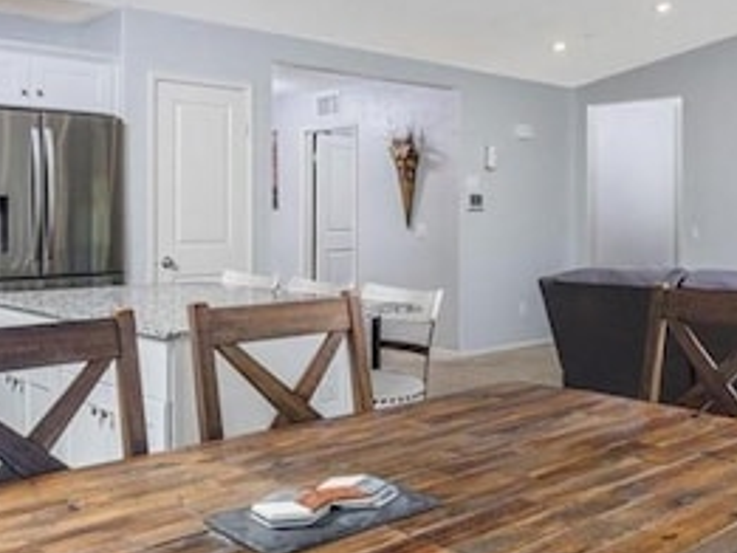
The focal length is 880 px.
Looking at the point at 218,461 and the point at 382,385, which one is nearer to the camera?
the point at 218,461

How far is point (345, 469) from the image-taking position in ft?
5.26

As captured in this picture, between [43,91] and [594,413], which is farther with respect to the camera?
[43,91]

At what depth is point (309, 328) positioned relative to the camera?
2.18 m

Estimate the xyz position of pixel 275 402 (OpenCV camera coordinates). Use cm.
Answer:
(-20, 28, 208)

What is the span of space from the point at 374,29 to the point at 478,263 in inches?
89.9

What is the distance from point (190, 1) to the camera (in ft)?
18.2

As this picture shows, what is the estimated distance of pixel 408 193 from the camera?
309 inches

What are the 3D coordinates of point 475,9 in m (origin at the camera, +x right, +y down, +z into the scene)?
(0.75, -1.82, 5.92)

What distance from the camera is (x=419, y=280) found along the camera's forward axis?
792 cm

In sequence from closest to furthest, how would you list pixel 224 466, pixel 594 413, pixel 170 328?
pixel 224 466, pixel 594 413, pixel 170 328

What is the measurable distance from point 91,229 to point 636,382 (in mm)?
3305

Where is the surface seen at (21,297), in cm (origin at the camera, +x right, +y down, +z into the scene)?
(-133, 8, 375)

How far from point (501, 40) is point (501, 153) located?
1.26 m

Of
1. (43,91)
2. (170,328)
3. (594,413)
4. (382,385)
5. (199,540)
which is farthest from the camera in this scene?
(43,91)

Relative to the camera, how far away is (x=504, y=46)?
6.76m

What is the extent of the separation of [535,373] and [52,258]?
3.36 m

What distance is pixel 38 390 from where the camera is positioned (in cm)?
352

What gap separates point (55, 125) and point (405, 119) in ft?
11.0

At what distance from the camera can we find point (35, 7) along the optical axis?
581cm

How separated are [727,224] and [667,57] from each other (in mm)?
1556

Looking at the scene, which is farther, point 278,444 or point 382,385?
point 382,385

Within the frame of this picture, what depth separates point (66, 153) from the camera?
209 inches
